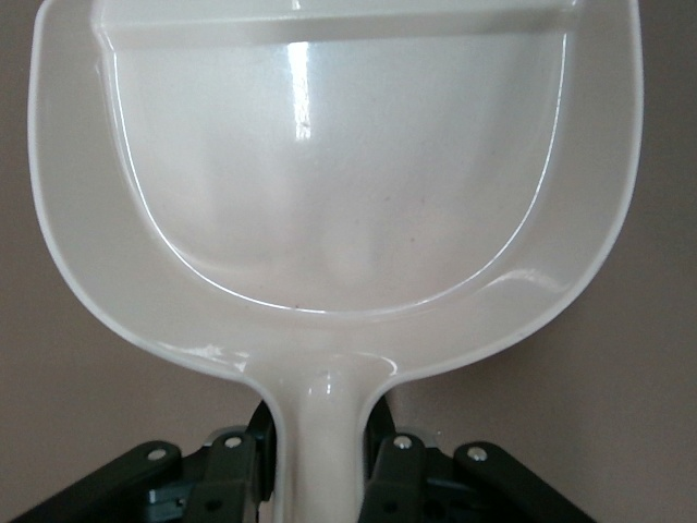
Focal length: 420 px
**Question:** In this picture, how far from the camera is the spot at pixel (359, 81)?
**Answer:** 19.6 centimeters.

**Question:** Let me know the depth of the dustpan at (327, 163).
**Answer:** 19.8 centimeters.

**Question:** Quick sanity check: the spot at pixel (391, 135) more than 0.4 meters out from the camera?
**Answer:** No.

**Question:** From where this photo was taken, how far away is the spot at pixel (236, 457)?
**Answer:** 10.9 centimeters.

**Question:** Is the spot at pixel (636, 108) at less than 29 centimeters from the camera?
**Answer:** Yes.

